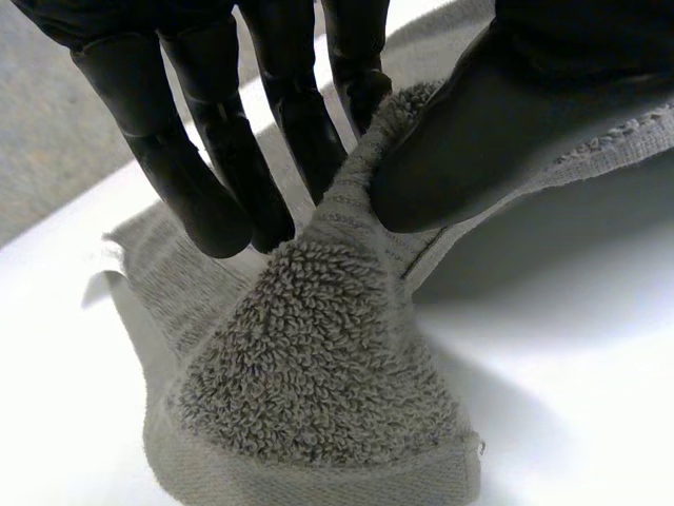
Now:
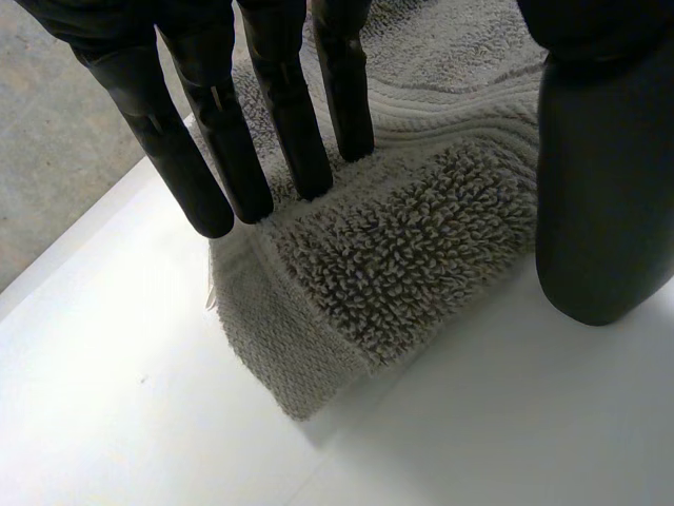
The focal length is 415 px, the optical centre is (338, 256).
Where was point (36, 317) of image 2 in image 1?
out of view
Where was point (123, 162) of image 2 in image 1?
[59, 198]
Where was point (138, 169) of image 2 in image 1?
[74, 206]
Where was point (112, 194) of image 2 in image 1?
[44, 228]
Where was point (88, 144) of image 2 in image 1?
[26, 178]
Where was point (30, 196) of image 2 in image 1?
out of view
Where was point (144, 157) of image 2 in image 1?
[82, 195]
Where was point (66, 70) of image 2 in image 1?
[14, 108]
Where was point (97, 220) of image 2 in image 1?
[26, 253]
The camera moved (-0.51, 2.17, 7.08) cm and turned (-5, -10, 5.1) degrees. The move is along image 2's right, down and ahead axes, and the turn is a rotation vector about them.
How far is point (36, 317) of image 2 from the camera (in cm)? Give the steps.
Match in image 1: out of view, so can't triangulate
Depth: about 31.3 cm
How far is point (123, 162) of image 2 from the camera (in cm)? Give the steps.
Match in image 1: (59, 198)
Lens distortion: small
Corrected for the turn = (59, 198) rotated by (5, 10, -5.1) degrees = (146, 188)
Shift in y = 188 - 162 = 26 px
Pixels from centre = 188 - 256 = -68 px
Depth = (focal length * move down - pixels from centre * move ahead) / shift = (415 * 2.17 - (-68) * 7.08) / 26 = (900.55 - (-481.44)) / 26 = 1381.99 / 26 = 53.2 cm
